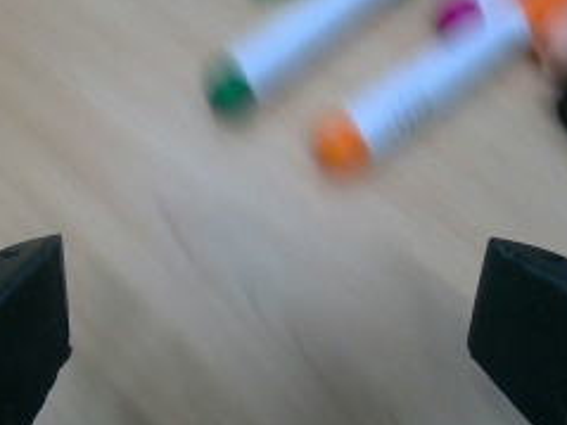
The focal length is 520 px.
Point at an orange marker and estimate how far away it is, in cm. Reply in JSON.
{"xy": [416, 93], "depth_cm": 17.5}
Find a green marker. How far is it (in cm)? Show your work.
Location: (269, 58)
Edges: (301, 1), (332, 44)
Size in pixels = √((332 - 301)² + (44 - 1)²) = 53 px
Real size ≈ 2.0 cm
Depth = focal length · real size / size in pixels = 520 · 2.0 / 53 = 19.6 cm
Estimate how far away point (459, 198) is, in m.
0.159
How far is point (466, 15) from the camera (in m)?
0.196
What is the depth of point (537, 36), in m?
0.189
